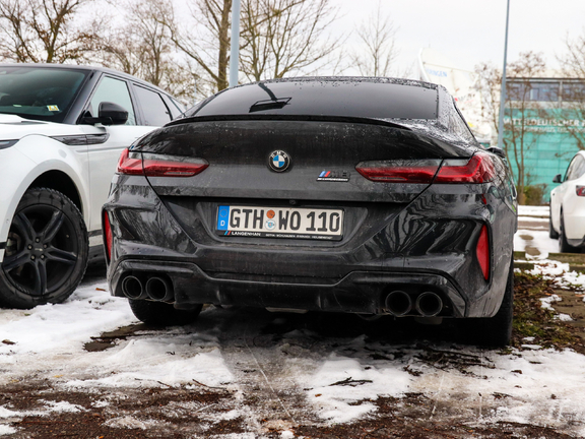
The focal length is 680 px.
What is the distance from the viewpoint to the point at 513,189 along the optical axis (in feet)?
14.5

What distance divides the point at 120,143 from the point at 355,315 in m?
2.49

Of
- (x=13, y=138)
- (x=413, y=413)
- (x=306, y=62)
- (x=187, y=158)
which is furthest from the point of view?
(x=306, y=62)

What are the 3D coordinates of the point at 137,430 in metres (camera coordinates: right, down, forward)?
(-0.57, 0.77, 2.49)

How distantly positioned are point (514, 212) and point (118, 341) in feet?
7.83

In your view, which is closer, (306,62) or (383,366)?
(383,366)

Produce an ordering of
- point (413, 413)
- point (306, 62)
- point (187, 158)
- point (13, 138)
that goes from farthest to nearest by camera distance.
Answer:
point (306, 62) > point (13, 138) > point (187, 158) > point (413, 413)

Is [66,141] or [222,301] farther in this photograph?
[66,141]

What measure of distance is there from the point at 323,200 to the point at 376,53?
2815 cm

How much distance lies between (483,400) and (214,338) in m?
1.60

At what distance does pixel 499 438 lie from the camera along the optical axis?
2463 mm

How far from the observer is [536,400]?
115 inches

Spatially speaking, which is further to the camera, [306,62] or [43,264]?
[306,62]

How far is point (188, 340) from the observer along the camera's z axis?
12.5ft

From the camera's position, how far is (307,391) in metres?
2.94

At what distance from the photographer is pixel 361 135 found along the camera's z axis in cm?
307

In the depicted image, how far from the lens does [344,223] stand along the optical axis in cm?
305

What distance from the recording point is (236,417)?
2.62 m

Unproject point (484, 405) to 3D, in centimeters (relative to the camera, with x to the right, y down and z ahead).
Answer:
(81, 78, 283)

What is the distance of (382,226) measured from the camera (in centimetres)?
300

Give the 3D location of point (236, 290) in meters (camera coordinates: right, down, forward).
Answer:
(-0.26, 0.33, 3.17)

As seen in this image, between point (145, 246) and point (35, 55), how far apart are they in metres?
22.2

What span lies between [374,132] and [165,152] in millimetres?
1024
